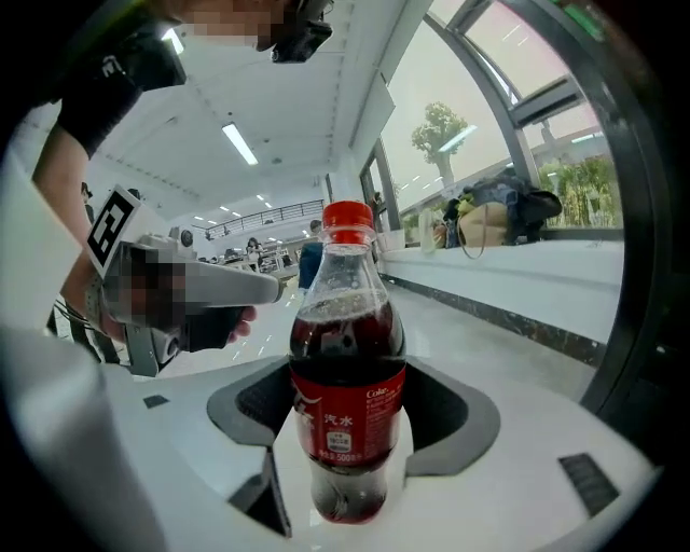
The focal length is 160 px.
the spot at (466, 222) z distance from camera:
2.3 feet
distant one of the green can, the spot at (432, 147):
not in the image
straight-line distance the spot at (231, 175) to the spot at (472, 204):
13.6 feet
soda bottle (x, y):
(348, 355)
